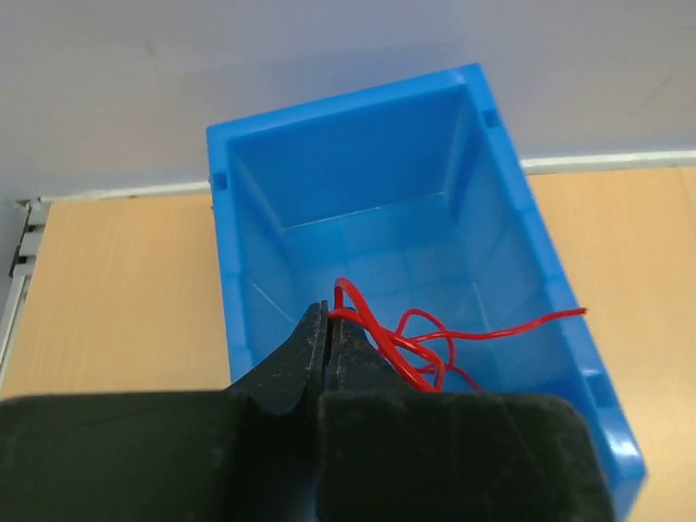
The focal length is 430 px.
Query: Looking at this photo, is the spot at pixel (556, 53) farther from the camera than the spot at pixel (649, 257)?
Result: No.
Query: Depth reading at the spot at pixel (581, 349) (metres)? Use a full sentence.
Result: From the viewpoint of this photo, the spot at pixel (581, 349) is 0.170 m away.
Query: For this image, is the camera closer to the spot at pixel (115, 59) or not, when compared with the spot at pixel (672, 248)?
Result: Yes.
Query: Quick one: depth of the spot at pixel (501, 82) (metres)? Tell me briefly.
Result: The spot at pixel (501, 82) sits 0.254 m from the camera.
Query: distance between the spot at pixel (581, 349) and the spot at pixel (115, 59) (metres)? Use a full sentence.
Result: Between the spot at pixel (581, 349) and the spot at pixel (115, 59), the distance is 0.280 m.
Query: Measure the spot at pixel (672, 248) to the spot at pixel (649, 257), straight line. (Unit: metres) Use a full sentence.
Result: The distance separating the spot at pixel (672, 248) and the spot at pixel (649, 257) is roughly 0.017 m.
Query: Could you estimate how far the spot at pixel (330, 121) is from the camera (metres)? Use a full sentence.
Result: The estimated depth of the spot at pixel (330, 121) from the camera is 0.226 m.
